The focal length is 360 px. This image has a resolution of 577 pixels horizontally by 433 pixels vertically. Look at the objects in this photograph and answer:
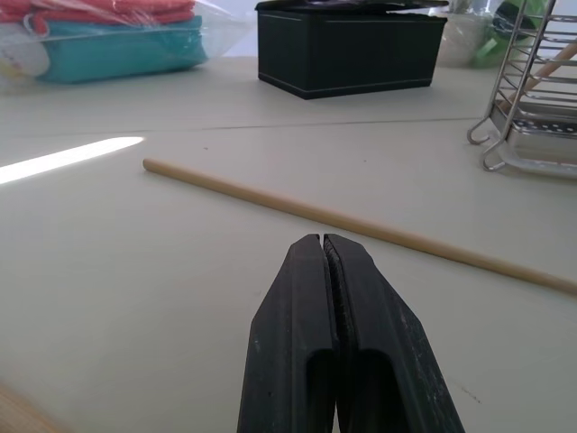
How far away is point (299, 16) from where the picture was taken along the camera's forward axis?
1.123ft

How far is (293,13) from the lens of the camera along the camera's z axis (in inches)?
13.80

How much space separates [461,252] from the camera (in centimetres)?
15.3

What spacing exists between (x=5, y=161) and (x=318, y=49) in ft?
0.905

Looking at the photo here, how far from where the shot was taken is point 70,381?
0.326ft

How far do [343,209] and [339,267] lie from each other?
0.107 m

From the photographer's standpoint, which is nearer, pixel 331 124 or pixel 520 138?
pixel 520 138

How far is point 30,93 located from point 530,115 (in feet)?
1.483

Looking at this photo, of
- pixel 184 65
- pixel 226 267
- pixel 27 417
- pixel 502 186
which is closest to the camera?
pixel 27 417

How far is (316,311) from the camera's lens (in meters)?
0.065

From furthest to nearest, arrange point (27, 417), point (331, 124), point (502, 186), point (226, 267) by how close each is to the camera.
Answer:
point (331, 124), point (502, 186), point (226, 267), point (27, 417)

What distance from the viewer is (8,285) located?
0.129 meters

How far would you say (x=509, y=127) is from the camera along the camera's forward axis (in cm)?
22.5

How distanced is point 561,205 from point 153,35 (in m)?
0.436

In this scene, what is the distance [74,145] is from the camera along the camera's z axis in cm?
24.6

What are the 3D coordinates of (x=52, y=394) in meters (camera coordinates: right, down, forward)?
(-0.065, 0.048, 0.096)

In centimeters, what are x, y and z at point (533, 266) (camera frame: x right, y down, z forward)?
(10.3, 2.0, 14.8)

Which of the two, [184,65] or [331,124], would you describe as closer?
[331,124]

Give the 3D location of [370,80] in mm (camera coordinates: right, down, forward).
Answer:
(92, -154, 396)

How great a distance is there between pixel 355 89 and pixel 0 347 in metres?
0.375

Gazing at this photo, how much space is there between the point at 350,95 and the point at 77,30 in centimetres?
30.1

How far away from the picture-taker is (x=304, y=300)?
68 mm

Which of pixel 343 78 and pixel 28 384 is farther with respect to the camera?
pixel 343 78
